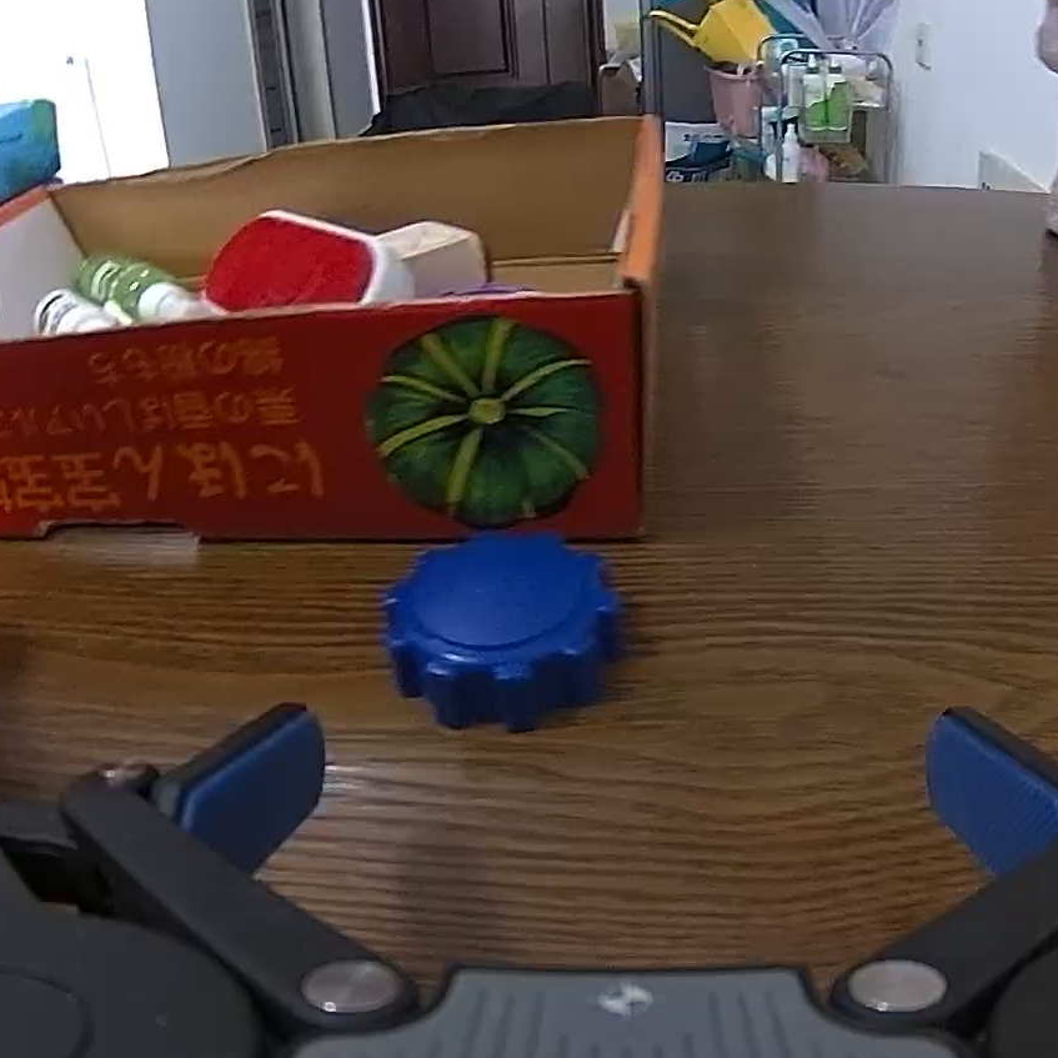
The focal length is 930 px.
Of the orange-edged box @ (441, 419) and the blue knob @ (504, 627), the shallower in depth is the blue knob.
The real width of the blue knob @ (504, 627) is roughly 51 mm.
